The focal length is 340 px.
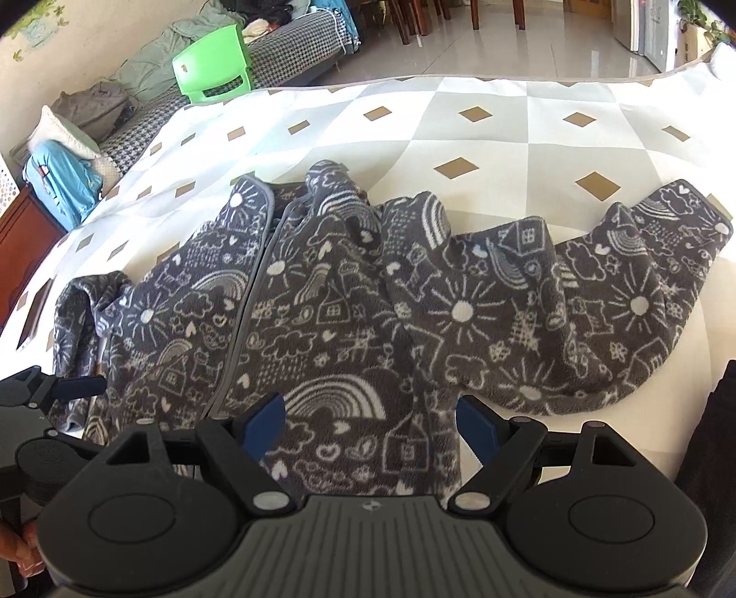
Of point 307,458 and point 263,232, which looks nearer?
point 307,458

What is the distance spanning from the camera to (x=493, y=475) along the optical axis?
65 mm

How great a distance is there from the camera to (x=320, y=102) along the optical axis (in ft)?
2.077

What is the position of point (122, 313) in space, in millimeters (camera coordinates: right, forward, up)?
(-259, 289, 6)

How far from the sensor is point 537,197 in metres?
0.299

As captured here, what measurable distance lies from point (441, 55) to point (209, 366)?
6.464ft

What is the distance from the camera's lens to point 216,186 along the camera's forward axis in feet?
1.674

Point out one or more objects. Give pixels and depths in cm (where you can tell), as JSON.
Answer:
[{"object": "green chair", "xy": [213, 64], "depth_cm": 69.7}, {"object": "sofa", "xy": [299, 41], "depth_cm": 115.2}, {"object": "blue bag", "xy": [60, 183]}]

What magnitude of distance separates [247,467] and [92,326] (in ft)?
1.479

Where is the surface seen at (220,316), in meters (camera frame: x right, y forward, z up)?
(-0.135, 0.287, 0.002)

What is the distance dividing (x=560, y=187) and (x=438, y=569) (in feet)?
1.217

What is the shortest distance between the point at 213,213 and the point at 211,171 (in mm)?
238

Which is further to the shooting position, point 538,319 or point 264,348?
point 264,348

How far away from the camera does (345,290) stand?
0.252 meters

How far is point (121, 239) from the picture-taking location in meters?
0.489

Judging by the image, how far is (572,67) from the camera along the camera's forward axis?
1.135m

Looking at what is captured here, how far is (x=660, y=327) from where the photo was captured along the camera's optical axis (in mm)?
175

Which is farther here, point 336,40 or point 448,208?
point 336,40
